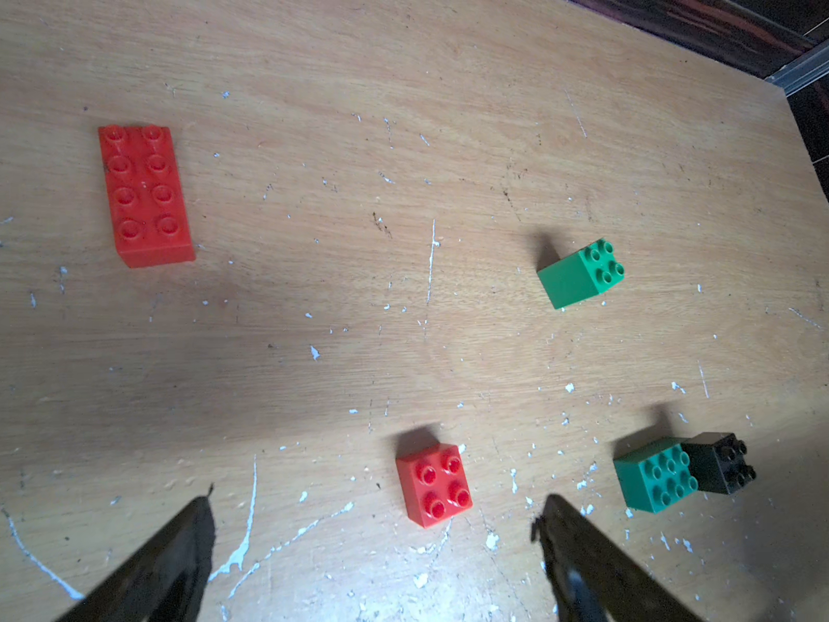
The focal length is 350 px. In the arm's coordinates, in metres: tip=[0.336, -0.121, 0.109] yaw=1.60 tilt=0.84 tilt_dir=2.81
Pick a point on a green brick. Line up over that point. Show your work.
Green brick: pixel (587, 273)
Where the gripper would land: (300, 473)
Offset right in the image ~ 0.185 m
Offset up in the image ~ 0.118 m
Image right, in the arm's axes = (cos(yaw), sin(yaw)) = (cos(1.60), sin(1.60)) = (-0.029, 1.000)
Image up, in the arm's axes = (-sin(yaw), cos(yaw)) = (-1.000, -0.029)
Move = offset right * image right + offset up * image up = 0.185 * (-0.029, 1.000) + 0.118 * (-1.000, -0.029) = (-0.123, 0.182) m
Target = tip + move = (0.336, -0.121) + (-0.123, 0.182) = (0.213, 0.061) m
Distance to move = sqrt((-0.123)**2 + 0.182**2) = 0.220 m
Lined up already (within 0.02 m)? 0.220 >= 0.02, so no
